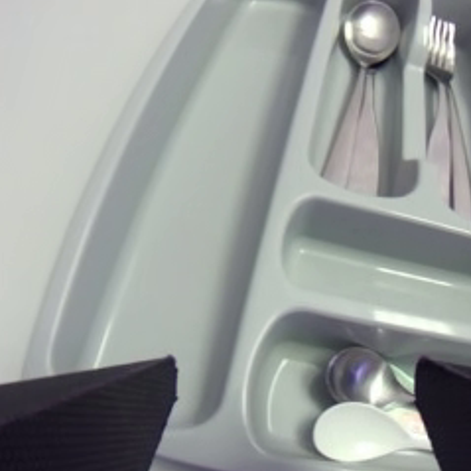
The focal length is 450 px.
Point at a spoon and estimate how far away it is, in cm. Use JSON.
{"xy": [361, 377], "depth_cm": 19.0}
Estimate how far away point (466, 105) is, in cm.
30.5
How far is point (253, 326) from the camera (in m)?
0.170
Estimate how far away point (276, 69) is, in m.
0.297
